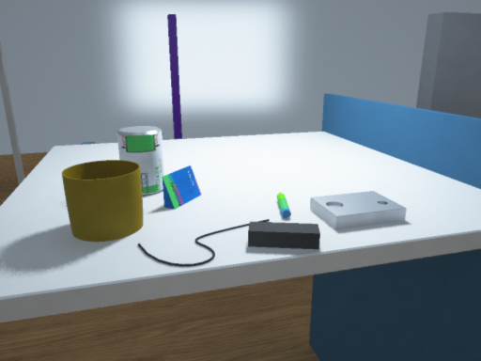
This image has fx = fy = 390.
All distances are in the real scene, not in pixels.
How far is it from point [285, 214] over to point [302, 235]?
3.8 inches

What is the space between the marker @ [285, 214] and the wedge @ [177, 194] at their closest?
5.1 inches

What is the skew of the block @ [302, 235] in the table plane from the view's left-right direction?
5°

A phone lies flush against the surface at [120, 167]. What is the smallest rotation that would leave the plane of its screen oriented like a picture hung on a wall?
0°

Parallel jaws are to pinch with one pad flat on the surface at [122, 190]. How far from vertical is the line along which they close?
90°

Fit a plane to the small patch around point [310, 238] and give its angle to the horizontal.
88°

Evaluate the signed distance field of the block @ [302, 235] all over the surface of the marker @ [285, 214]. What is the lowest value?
2.5 inches

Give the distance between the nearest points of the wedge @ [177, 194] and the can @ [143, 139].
1.9 inches

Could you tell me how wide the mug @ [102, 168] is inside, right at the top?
3.8 inches

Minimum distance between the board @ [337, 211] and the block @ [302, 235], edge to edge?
1.6 inches

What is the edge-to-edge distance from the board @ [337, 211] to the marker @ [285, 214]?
1.4 inches

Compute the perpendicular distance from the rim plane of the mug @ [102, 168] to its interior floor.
3.2 inches

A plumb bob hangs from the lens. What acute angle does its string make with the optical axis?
73°

